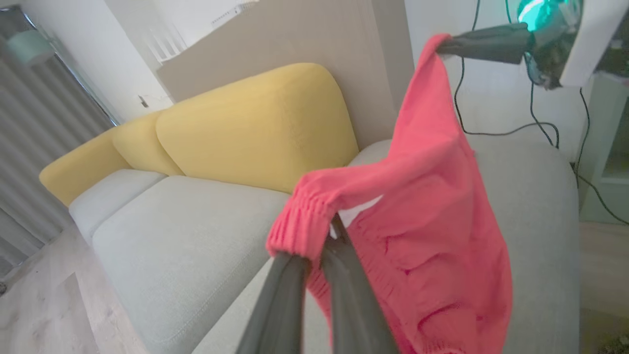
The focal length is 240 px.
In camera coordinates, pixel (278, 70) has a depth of 761 millimeters.
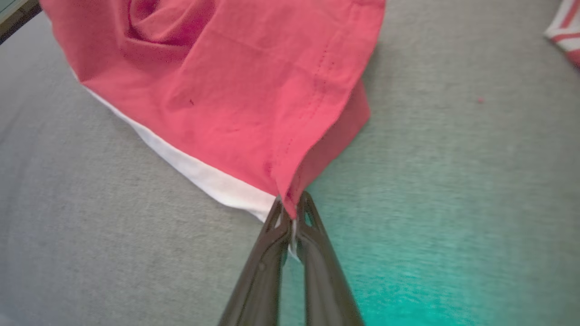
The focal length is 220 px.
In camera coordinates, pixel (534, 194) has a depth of 84 millimeters.
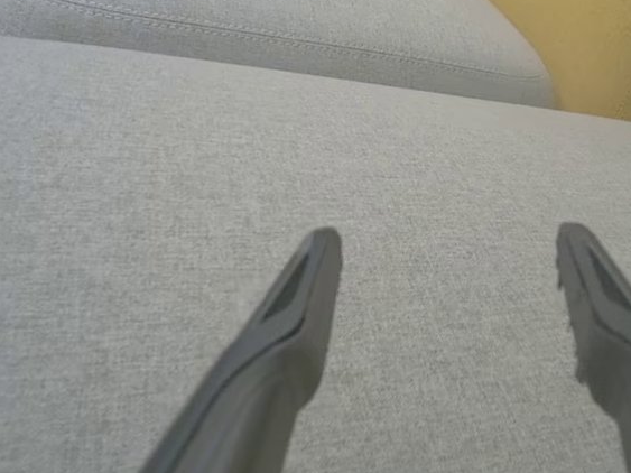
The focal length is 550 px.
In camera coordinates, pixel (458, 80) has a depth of 542 millimeters.
